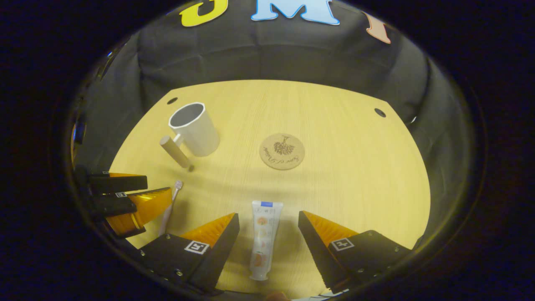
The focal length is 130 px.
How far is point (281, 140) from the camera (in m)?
0.297
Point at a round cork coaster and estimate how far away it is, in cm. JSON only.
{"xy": [281, 146], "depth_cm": 28.6}
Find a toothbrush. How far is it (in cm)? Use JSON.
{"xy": [179, 183], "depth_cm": 22.5}
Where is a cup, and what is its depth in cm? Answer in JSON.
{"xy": [201, 140], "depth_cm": 23.1}
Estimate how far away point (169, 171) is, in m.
0.249
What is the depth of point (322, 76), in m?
0.459
